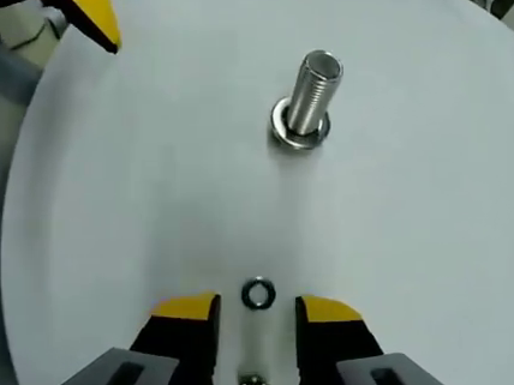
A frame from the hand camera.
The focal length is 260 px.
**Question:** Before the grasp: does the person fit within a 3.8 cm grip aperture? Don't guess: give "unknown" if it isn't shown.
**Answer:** unknown

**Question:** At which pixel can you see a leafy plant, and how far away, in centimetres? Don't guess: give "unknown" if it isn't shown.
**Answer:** unknown

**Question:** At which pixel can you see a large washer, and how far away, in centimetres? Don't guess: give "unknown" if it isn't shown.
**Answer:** (300, 137), 14.1 cm

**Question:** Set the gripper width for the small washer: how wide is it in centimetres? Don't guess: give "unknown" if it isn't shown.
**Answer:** 1.9

